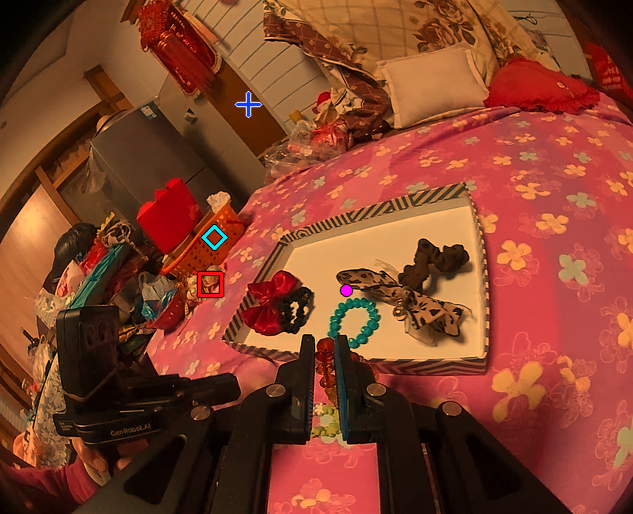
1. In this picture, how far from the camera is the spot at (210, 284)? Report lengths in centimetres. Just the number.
59.7
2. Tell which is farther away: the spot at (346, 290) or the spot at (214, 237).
spot at (214, 237)
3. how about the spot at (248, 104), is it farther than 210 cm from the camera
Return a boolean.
false
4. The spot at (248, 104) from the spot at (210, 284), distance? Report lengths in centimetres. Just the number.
124.0
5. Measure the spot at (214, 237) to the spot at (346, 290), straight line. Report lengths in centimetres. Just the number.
55.9
